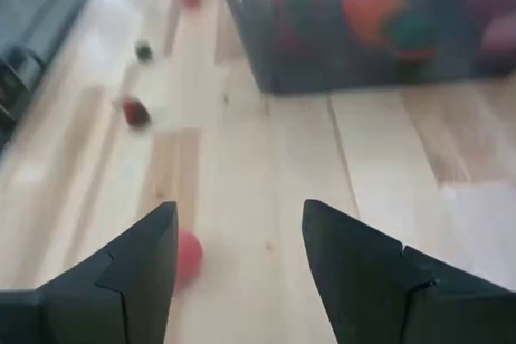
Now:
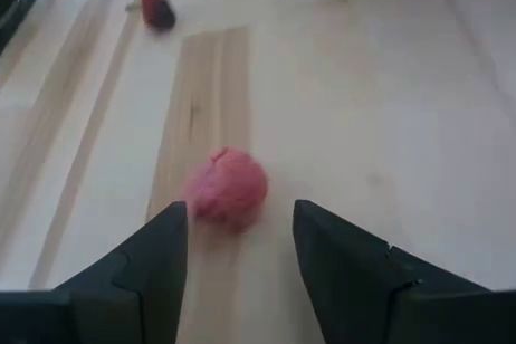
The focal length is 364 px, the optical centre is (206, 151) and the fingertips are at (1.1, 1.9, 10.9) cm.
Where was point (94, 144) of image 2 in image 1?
[90, 214]
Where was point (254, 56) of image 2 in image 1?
[203, 152]
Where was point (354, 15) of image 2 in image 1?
[272, 124]
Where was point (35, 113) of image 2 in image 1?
[44, 186]
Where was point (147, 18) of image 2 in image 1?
[127, 117]
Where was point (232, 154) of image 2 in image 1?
[182, 233]
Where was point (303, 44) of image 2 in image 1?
[237, 144]
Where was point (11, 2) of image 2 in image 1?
[21, 92]
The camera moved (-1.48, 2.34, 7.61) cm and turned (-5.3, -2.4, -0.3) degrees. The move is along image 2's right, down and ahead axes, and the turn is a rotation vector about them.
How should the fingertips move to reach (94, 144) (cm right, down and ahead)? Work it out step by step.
In image 1: (90, 214)
Lens distortion: small
With the camera's turn undone = (90, 214) rotated by (5.3, 2.4, 0.3) degrees = (108, 179)
Parallax in y = 179 - 144 = 35 px
Pixels from centre = 179 - 151 = 28 px
Depth = (focal length * move down - pixels from centre * move ahead) / parallax = (364 * 2.34 - 28 * 7.61) / 35 = (851.76 - 213.08) / 35 = 638.68 / 35 = 18.2 cm
Right of the camera = (x - centre x) * depth / focal length = (94 - 206) * 18.2 / 364 = -5.6 cm
Down from the camera = (y - centre y) * depth / focal length = (144 - 151) * 18.2 / 364 = -0.3 cm
Offset = (right, down, depth) - fingertips = (-5.6, -0.3, 18.2) - (1.1, 1.9, 10.9) = (-6.7, -2.2, 7.3) cm
Between the fingers? no
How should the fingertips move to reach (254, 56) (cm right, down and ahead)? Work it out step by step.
In image 1: (203, 152)
Lens distortion: small
With the camera's turn undone = (203, 152) rotated by (5.3, 2.4, 0.3) degrees = (218, 118)
Parallax in y = 118 - 56 = 62 px
Pixels from centre = 118 - 151 = -33 px
Depth = (focal length * move down - pixels from centre * move ahead) / parallax = (364 * 2.34 - (-33) * 7.61) / 62 = (851.76 - (-251.13)) / 62 = 1102.89 / 62 = 17.8 cm
Right of the camera = (x - centre x) * depth / focal length = (254 - 206) * 17.8 / 364 = 2.3 cm
Down from the camera = (y - centre y) * depth / focal length = (56 - 151) * 17.8 / 364 = -4.6 cm
Offset = (right, down, depth) - fingertips = (2.3, -4.6, 17.8) - (1.1, 1.9, 10.9) = (1.2, -6.5, 6.9) cm
Between the fingers? no
